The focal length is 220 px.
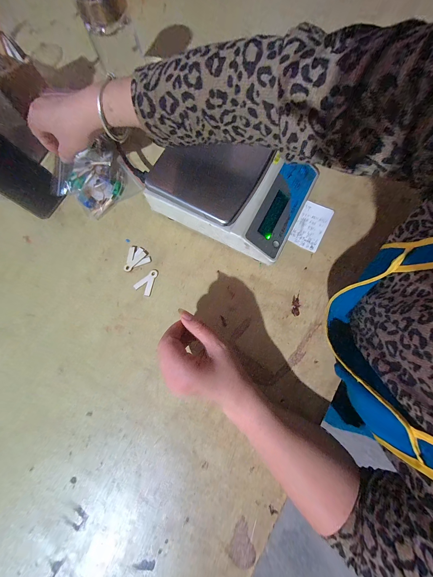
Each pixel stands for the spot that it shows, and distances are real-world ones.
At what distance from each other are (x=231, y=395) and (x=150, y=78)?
35.8cm

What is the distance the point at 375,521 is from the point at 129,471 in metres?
0.30

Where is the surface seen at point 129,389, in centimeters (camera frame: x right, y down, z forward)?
(-13.6, 15.7, 33.7)

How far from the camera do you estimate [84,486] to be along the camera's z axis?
30.7cm

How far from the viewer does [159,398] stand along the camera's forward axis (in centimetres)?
33.5

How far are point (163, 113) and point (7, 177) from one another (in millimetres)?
300

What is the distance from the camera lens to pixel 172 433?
31.9 cm

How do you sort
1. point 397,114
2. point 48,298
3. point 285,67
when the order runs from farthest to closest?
point 48,298, point 285,67, point 397,114

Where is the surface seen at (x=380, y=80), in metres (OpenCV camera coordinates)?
(0.118, -0.149, 0.156)

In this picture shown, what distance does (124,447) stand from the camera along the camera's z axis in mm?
316

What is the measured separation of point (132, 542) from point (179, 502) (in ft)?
0.24

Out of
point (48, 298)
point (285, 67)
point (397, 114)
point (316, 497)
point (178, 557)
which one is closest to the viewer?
point (397, 114)

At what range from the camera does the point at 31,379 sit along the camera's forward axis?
34.1 cm

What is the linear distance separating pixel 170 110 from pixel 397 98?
208mm

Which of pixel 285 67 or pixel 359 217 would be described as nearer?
pixel 285 67

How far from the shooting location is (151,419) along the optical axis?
32.6 cm

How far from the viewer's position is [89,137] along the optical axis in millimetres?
303

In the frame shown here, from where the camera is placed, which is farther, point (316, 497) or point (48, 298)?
point (48, 298)

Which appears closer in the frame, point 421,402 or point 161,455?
point 421,402

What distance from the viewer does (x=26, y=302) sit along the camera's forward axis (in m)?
0.37

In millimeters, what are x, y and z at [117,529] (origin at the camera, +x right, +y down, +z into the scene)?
(-134, 325, 292)

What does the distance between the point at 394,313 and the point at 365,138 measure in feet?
0.54

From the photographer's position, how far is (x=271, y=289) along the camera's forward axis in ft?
1.18
